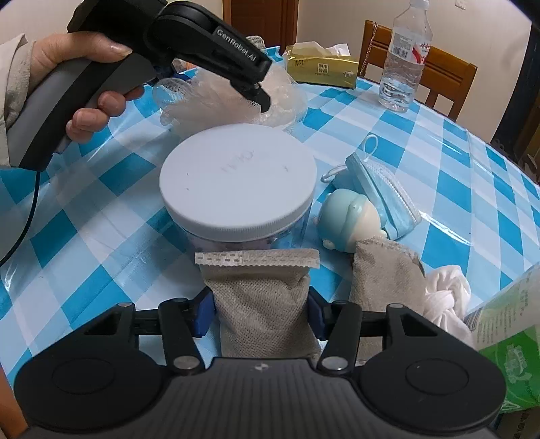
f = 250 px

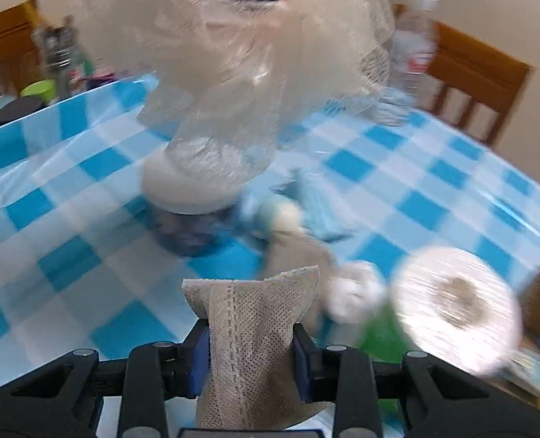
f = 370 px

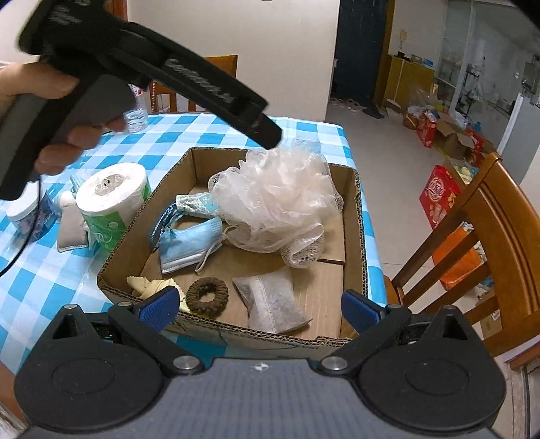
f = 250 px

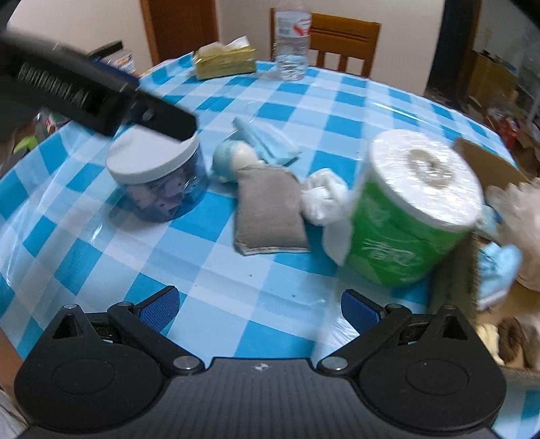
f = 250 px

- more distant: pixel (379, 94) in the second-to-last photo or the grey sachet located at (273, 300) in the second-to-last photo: pixel (379, 94) in the second-to-last photo
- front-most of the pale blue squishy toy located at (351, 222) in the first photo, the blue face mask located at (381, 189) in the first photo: the pale blue squishy toy
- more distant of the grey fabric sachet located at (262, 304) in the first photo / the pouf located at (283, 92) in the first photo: the pouf
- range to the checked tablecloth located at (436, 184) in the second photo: 46 cm
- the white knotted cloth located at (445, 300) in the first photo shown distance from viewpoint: 14 cm
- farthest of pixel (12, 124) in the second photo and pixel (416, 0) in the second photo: pixel (416, 0) in the second photo
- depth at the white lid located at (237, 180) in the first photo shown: 14 cm
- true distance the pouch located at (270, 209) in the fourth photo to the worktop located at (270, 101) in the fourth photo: 26 cm
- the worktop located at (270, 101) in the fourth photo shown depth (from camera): 39 cm
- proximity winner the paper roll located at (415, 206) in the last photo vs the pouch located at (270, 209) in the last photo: the paper roll
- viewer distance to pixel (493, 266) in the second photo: 37 cm
